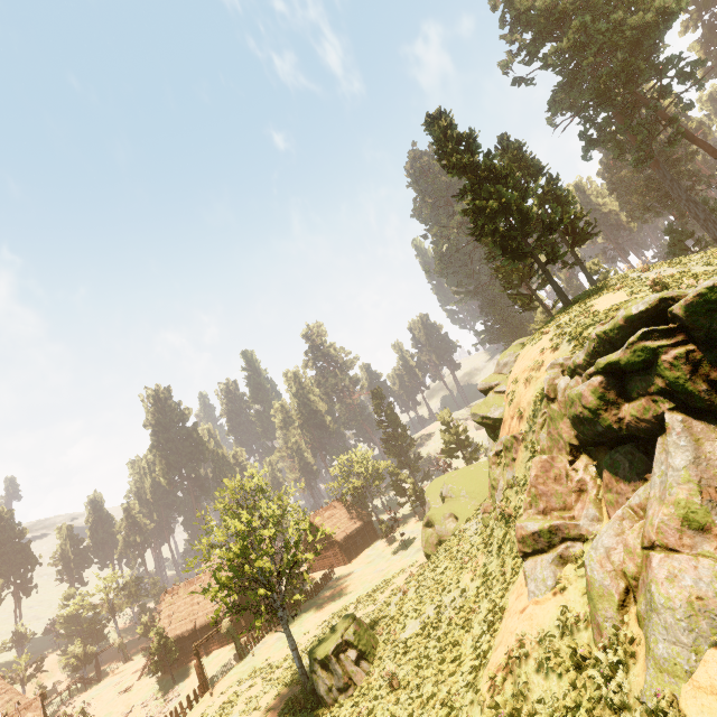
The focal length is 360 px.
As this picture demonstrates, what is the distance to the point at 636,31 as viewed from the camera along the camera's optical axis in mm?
32375

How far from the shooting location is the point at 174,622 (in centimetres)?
4419

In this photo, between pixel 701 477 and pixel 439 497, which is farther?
pixel 439 497

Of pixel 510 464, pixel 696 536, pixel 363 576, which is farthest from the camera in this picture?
pixel 363 576

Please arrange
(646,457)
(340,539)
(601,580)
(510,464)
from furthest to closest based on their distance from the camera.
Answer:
(340,539), (510,464), (646,457), (601,580)

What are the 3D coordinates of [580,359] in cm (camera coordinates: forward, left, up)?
(1211, -751, -2)

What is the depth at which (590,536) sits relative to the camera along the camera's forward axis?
1087 centimetres

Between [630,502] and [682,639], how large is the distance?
11.6 feet

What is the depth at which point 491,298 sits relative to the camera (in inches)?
2862

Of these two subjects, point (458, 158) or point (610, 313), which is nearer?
point (610, 313)

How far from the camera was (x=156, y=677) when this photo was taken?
4297 centimetres

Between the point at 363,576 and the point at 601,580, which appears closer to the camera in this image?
the point at 601,580

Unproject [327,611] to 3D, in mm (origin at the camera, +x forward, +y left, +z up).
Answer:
(34250, 2943, -24136)

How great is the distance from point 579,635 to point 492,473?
1107 cm

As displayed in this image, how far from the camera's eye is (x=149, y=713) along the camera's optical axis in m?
37.6

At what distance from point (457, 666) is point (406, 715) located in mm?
2411

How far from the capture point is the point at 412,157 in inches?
3027

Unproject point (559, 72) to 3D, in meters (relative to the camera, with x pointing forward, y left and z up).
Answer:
(37.06, -20.79, 29.59)

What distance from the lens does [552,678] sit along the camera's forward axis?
29.2 ft

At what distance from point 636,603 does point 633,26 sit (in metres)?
46.7

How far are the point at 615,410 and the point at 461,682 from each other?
33.9 feet

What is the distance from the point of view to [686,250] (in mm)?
38219

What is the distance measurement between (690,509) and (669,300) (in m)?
4.59
